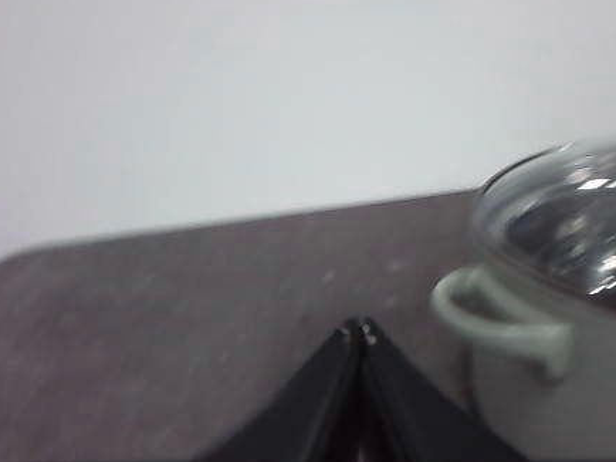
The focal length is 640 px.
<question>Is the steamer at (603, 395) nearer the camera than the surface at (243, 165) is? Yes or no?</question>
<answer>Yes</answer>
<question>i need the depth for the surface at (609, 20)
Round it.</question>
<answer>It's roughly 75 cm from the lens.</answer>
<question>Determine whether the surface at (444, 370) is positioned at a distance of less than 80 cm from the camera. Yes or no?</question>
<answer>Yes</answer>
<question>What depth does the camera see the surface at (217, 249) at? Round it.</question>
<answer>The surface at (217, 249) sits about 73 cm away.</answer>
<question>How much distance lies between the surface at (243, 165) and the steamer at (603, 395), point to point? Round it.</question>
<answer>roughly 59 cm</answer>
